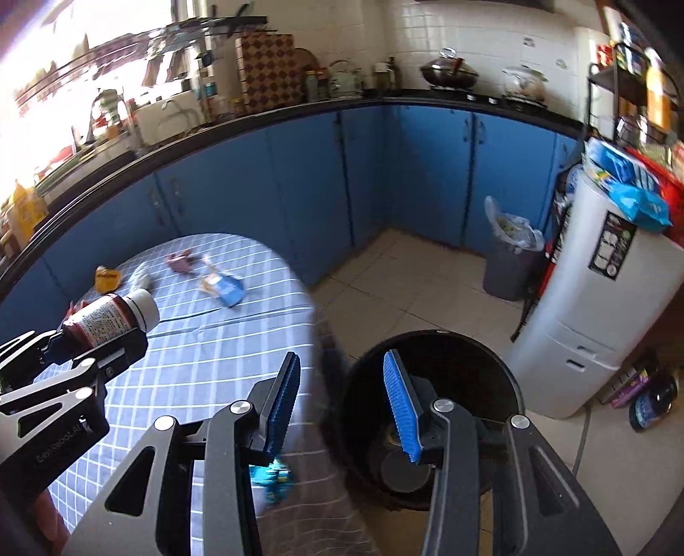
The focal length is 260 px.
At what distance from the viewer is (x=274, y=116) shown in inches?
27.66

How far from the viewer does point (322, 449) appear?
0.199 metres

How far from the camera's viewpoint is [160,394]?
0.699 ft

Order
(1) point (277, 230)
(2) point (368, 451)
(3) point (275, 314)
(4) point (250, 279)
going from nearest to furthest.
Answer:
(3) point (275, 314)
(4) point (250, 279)
(2) point (368, 451)
(1) point (277, 230)

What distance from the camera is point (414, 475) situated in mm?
348

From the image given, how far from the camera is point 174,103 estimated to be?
70.5 centimetres

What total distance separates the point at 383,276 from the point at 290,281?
96.0 centimetres

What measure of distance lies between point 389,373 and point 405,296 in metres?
1.066

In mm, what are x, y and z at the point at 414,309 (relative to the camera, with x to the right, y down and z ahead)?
(307, 80, 1077)

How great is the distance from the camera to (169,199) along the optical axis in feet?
1.829

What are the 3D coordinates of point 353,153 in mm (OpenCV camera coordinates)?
(52, -606, 1057)

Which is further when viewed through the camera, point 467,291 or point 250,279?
point 467,291

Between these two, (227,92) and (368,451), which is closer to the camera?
(368,451)

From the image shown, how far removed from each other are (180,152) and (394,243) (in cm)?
116.7

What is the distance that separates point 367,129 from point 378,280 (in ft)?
2.380

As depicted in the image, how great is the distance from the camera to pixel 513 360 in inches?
26.83

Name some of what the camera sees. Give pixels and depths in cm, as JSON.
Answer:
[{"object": "blue foil wrapper", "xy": [272, 479], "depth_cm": 14.9}, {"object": "black trash bin", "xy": [474, 374], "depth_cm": 31.5}]

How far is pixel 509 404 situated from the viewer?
9.83 inches
